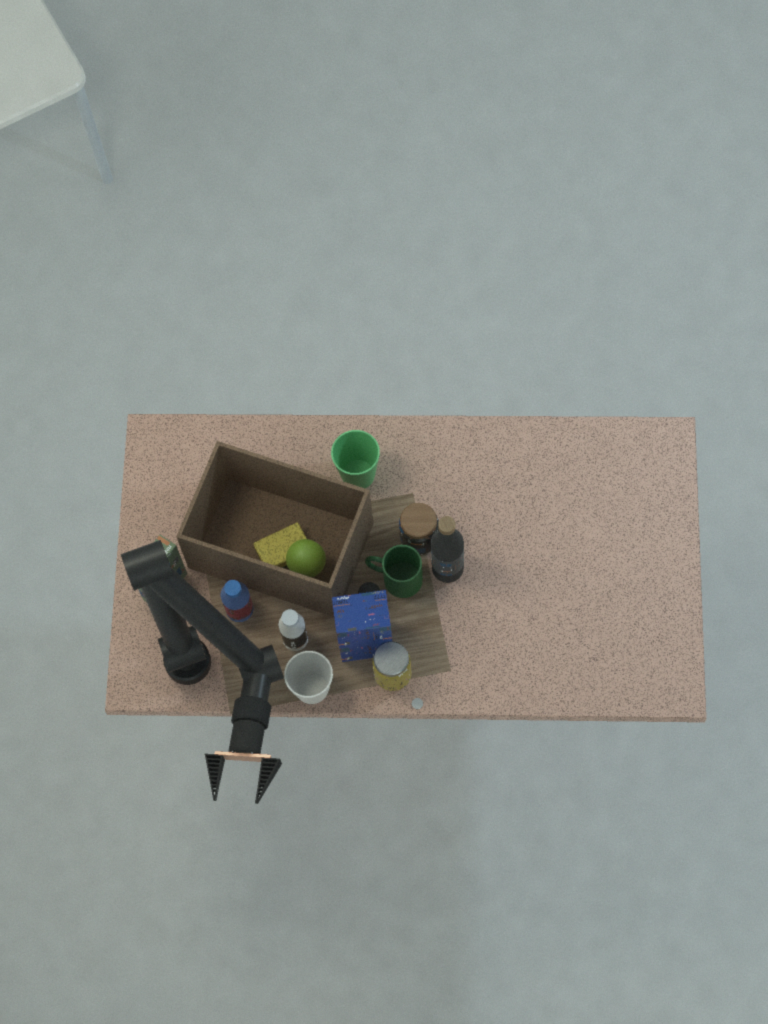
Q: How far from the camera would you say the spot at pixel 205,549 is? (in meters) Digits only.
A: 3.55
Q: Is the sponge near 278,545 or the spot at pixel 405,732 the nearer one?
A: sponge near 278,545
Q: Of the spot at pixel 218,738 and the bottle near 237,601, which has the smaller depth?
A: bottle near 237,601
Q: Now find how far the sponge near 278,545 is from the bottle near 237,601. (in meters) Digits only.
A: 0.16
Q: So is the cup near 309,676 further from the camera than 2 m, would you say? Return a boolean.
A: True
Q: How far into the scene is the box near 361,624, counting from the camera? (in meters) Digits only.
A: 3.47
Q: Is it the case that the spot at pixel 351,574 lies farther from the camera than the spot at pixel 266,230? Return a boolean.
A: False
Q: What depth does the camera see the spot at pixel 178,607 at? (in meters) Digits only.
A: 3.34
